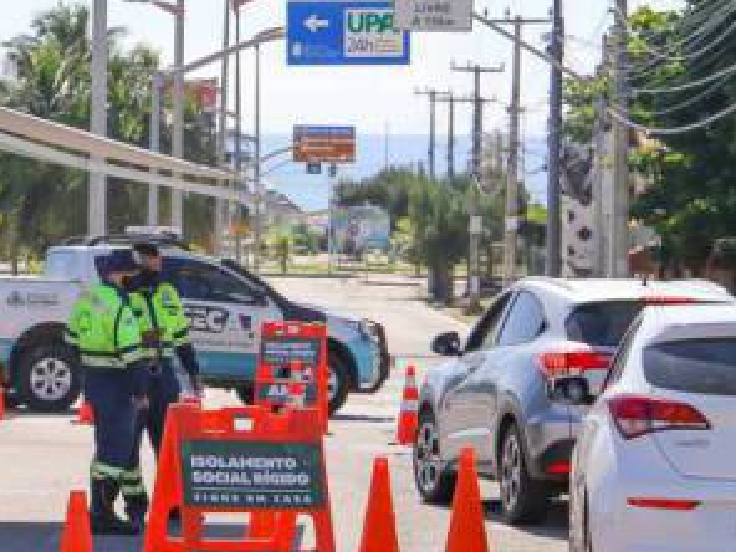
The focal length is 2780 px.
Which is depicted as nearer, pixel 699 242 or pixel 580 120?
pixel 699 242

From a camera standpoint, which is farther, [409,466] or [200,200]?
[200,200]

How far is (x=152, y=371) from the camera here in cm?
1735

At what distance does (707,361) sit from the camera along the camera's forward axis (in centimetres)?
1358

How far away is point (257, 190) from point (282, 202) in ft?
17.1

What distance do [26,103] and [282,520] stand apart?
5658cm

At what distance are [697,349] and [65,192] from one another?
53.8 meters

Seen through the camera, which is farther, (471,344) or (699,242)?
(699,242)

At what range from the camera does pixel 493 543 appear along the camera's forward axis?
57.2 feet

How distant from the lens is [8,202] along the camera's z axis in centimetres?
6592

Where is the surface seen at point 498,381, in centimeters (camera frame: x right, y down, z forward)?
(87, 71, 1877)

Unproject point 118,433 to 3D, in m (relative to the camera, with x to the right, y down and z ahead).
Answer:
(-1.53, 0.97, 17.03)

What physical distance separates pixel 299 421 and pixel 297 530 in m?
0.83

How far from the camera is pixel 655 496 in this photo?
43.2 feet

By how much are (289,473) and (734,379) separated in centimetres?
252

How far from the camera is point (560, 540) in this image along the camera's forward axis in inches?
700

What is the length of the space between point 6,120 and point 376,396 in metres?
14.8

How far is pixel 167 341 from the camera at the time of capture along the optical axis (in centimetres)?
1737

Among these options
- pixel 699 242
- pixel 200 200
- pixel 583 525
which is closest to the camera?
pixel 583 525

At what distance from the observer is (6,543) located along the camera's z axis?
17070mm

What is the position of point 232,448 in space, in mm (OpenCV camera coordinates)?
(-589, 752, 12105)

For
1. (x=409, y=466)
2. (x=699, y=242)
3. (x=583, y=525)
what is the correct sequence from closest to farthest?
(x=583, y=525)
(x=409, y=466)
(x=699, y=242)

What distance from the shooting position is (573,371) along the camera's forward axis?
58.8 ft
